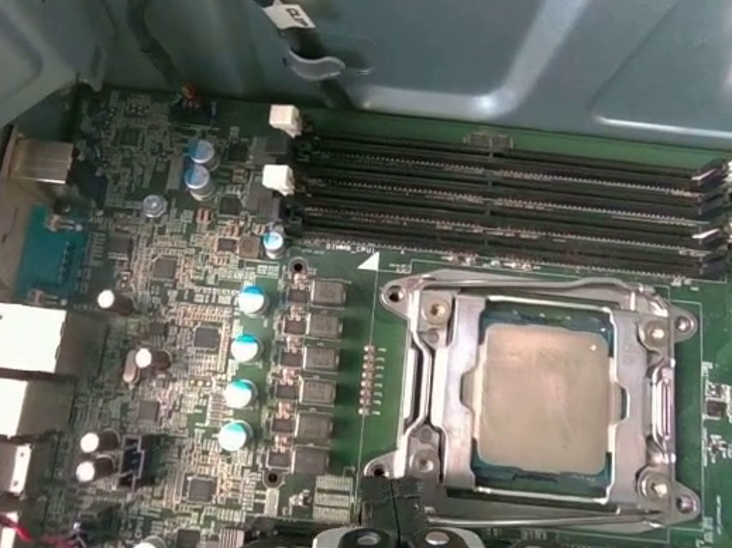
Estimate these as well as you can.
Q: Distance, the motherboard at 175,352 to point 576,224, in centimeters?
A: roughly 13.6 centimeters
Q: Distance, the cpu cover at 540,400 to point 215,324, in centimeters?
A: roughly 10.3 centimeters
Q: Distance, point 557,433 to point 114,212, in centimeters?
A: roughly 15.6 centimeters
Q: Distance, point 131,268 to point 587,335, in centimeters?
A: roughly 14.5 centimeters
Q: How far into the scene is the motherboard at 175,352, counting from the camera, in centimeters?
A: roughly 17.4 centimeters
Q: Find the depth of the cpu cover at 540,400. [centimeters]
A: roughly 16.8 centimeters
